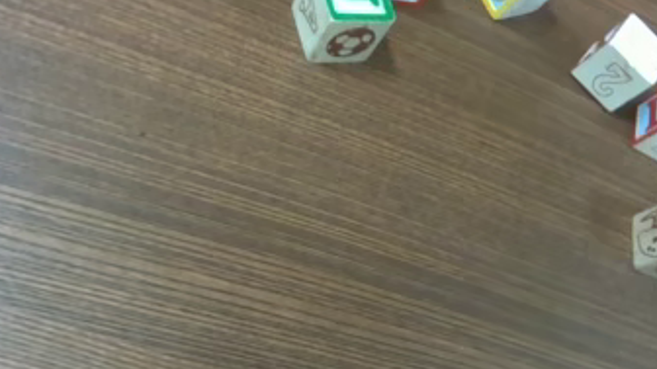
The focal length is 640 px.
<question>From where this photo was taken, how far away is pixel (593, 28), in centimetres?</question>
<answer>Around 35.8 centimetres</answer>
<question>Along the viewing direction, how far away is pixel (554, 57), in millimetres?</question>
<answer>Around 338 millimetres</answer>
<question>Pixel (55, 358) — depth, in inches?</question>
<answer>Around 7.9 inches</answer>
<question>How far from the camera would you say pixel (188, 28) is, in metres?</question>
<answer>Around 0.267 metres</answer>
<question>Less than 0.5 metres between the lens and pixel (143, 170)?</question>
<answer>Yes</answer>
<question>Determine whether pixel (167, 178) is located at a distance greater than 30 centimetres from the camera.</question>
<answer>No</answer>
